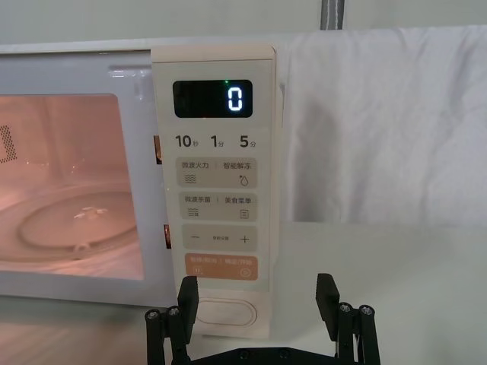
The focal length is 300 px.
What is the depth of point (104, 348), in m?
0.272
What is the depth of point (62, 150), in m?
0.531
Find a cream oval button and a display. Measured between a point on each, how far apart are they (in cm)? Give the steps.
Cream oval button: pixel (215, 311), depth ≈ 25.8 cm
Display: pixel (202, 98), depth ≈ 19.8 cm
Gap across the image ≈ 16.7 cm
Depth gap = 25.8 − 19.8 = 6.0 cm
Straight-line distance = √(gap across the image² + depth gap²) = √(16.7² + 6.0²) = 17.7 cm
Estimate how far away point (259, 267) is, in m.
0.239
